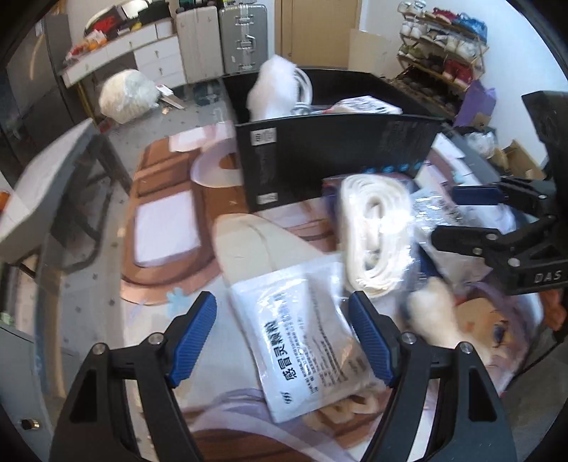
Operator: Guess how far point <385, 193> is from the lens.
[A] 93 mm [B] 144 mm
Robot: [B]
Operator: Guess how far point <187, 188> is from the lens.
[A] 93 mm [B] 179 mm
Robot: [B]
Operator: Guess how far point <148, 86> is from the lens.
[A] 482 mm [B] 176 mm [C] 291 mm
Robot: [C]
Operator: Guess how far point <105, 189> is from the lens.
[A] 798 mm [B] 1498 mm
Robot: [A]
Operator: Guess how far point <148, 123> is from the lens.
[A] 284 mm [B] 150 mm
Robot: [A]
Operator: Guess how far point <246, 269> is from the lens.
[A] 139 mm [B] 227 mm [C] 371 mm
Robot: [A]
